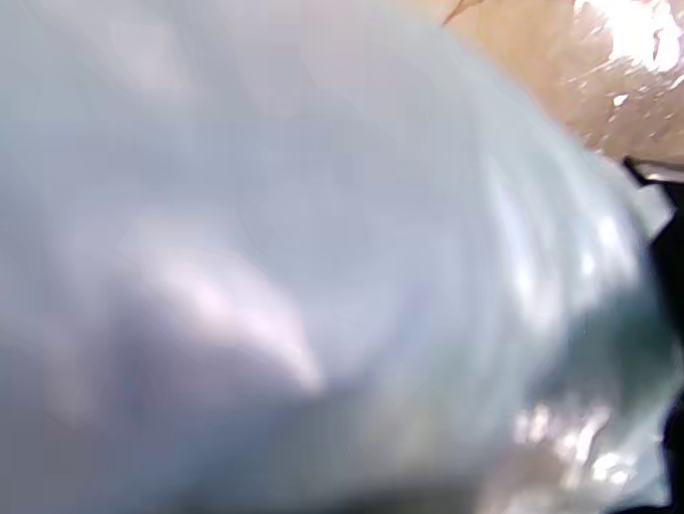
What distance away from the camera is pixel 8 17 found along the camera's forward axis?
2.76 inches

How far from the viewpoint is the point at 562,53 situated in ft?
0.60

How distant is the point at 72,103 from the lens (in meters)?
0.07

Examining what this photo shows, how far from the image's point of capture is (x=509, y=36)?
165mm

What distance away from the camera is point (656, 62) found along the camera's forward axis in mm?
216
